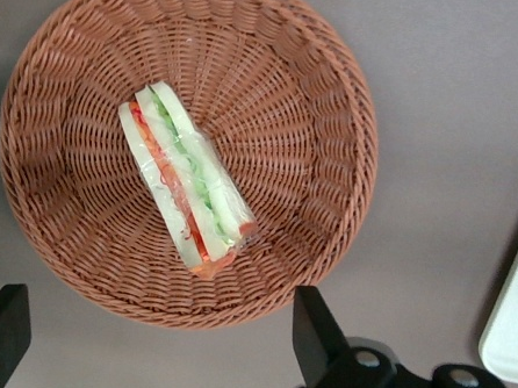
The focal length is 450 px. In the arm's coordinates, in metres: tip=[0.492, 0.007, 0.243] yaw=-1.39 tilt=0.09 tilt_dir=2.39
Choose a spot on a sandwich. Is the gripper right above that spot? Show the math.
Sandwich: pixel (185, 178)
Going straight down, the gripper lands at: (194, 176)
Gap right in the picture: about -0.006 m
Gap up in the picture: about -0.002 m
Picture right, in the arm's axes = (cos(yaw), sin(yaw)) = (cos(-1.39), sin(-1.39)) = (0.180, -0.984)
Picture up, in the arm's axes = (-sin(yaw), cos(yaw)) = (0.984, 0.180)
Move = gap right * picture right + gap up * picture up = -0.006 * (0.180, -0.984) + (-0.002) * (0.984, 0.180) = (-0.003, 0.006) m
New position = tip + move = (0.492, 0.007) + (-0.003, 0.006) = (0.489, 0.013) m
Distance to move = sqrt((-0.003)^2 + 0.006^2) = 0.007 m
Lined up (within 0.02 m)? 0.007 < 0.02, so yes
